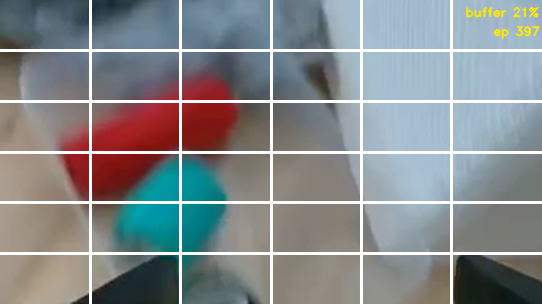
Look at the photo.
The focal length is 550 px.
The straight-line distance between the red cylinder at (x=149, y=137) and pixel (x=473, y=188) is 0.18 m.
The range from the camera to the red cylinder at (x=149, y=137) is 0.32 m.
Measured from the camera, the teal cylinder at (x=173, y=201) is 0.29 m away.
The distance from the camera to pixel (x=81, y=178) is 0.30 m.
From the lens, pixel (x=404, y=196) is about 0.30 m away.
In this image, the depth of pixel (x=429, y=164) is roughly 0.27 m.
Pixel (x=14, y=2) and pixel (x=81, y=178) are 0.13 m apart.
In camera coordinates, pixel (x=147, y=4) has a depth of 0.36 m.
